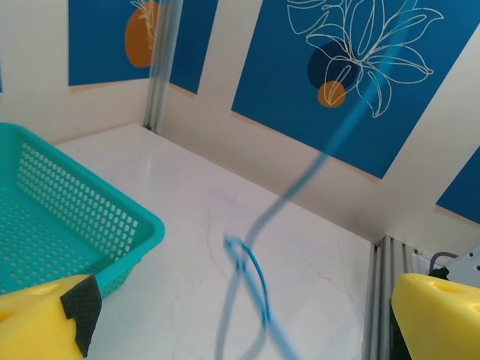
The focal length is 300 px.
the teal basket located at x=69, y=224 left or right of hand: left
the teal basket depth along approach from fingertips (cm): 29.9
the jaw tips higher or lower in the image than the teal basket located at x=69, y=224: lower
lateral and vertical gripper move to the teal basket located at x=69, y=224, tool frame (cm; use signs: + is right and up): -26.3, -18.1
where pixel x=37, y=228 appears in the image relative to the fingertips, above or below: above
